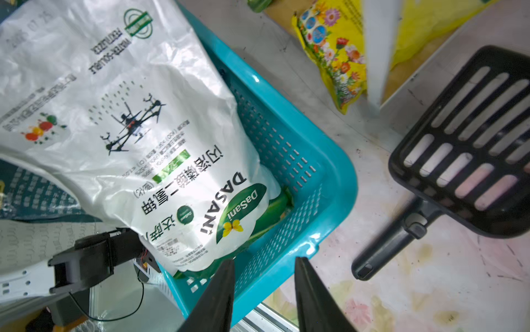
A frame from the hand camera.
how far is the hand from the teal basket at (310, 165) at the finger tips
Use cm.
Answer:
17.0
how far is the hand from the black slotted scoop at the finger tips
Use cm.
Answer:
20.8
how far is the hand from the yellow bag at (328, 26) at the finger tips
Use cm.
Answer:
19.6
